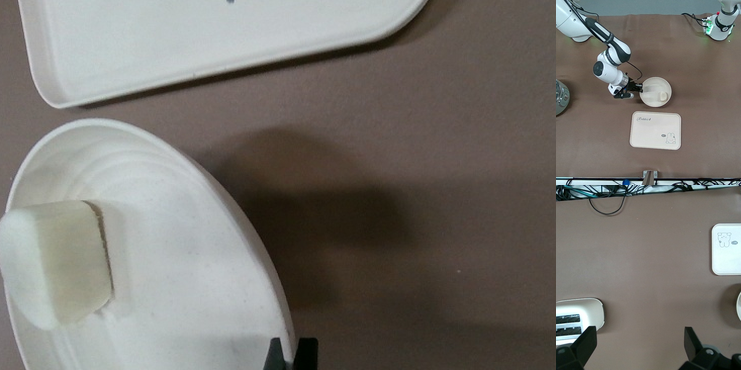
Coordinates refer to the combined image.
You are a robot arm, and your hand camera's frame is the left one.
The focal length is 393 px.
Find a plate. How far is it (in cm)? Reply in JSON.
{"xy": [176, 306], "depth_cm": 20.4}
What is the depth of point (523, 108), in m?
0.149
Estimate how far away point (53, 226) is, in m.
0.194
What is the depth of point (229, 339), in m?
0.188
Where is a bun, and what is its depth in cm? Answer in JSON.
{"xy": [57, 262], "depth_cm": 19.6}
